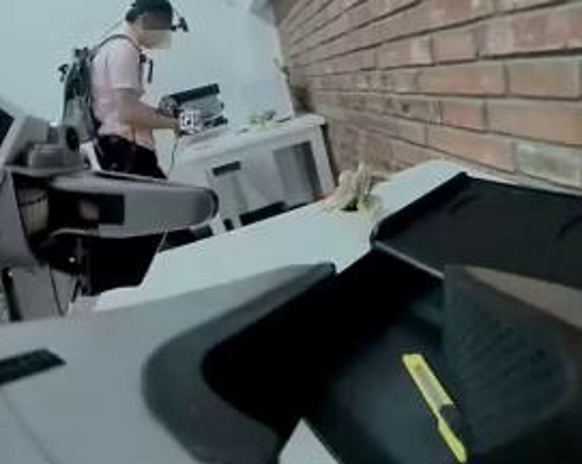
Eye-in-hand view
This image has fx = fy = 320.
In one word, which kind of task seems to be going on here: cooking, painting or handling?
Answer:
Handling
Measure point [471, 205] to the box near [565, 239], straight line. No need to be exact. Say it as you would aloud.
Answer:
Ten centimetres.
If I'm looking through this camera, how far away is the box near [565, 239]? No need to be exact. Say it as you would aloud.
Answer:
Eighteen centimetres.
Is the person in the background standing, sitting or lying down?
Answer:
The person is standing.
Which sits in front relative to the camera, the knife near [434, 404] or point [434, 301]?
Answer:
The knife near [434, 404].
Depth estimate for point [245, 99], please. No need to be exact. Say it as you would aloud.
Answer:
One hundred thirty-five centimetres.
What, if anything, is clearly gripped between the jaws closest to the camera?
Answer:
Nothing clearly gripped
